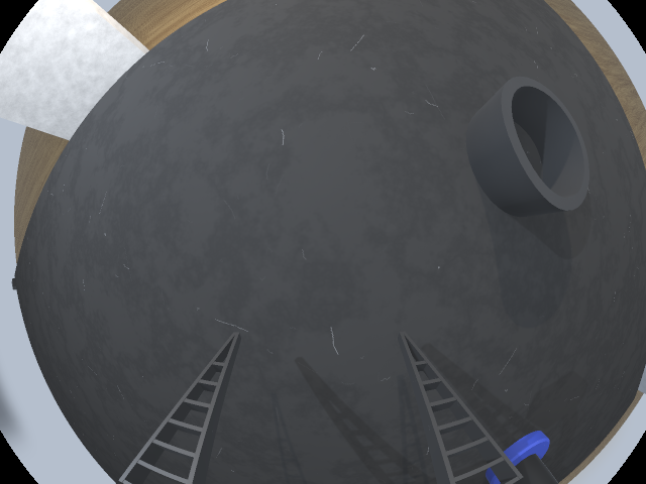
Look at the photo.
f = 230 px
Which is the far one, point (133, 109) or point (534, 279)? point (133, 109)
How far is point (534, 279) located from point (278, 329), in centimetres? Leave out the unit. 20.1
Depth estimate for point (458, 102), please. (Unit: centimetres) Leave out the unit. 13.4
Tell me the distance from the viewpoint to point (211, 239). (Unit: centimetres) Leave out the unit. 15.1
Point (275, 391) — depth, in centimetres? Leave out the unit. 14.8
